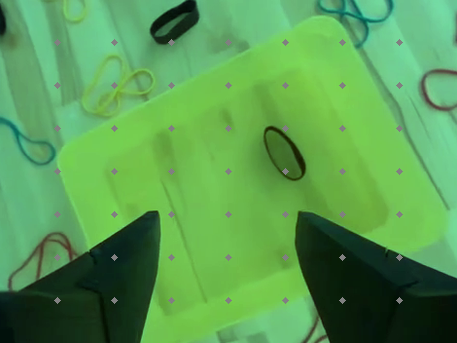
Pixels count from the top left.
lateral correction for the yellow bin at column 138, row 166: left 77 mm
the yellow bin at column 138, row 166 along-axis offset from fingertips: 210 mm
